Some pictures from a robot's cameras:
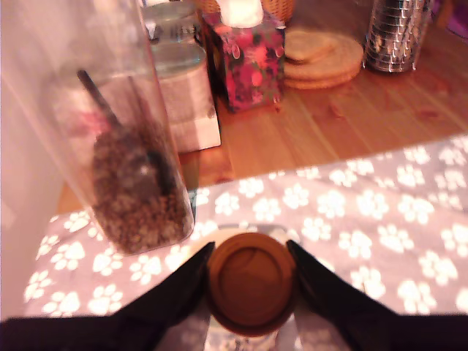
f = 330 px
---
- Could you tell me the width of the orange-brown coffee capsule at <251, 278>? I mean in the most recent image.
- 2.7 cm
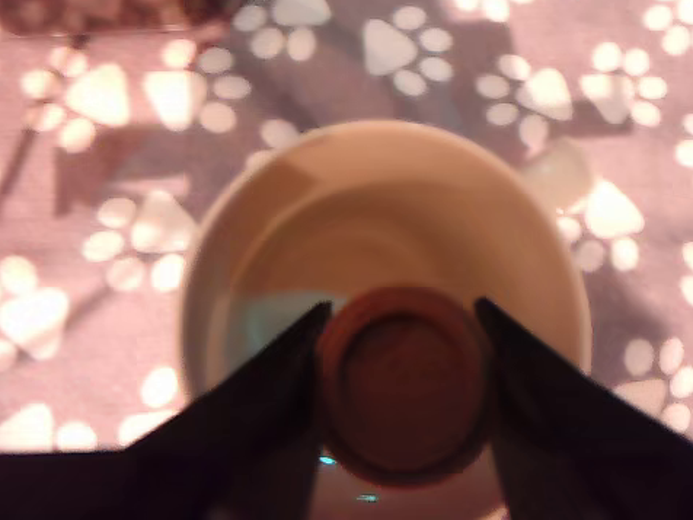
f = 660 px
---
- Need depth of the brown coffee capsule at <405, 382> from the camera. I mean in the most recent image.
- 9.9 cm
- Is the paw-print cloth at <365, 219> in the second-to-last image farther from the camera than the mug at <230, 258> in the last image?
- yes
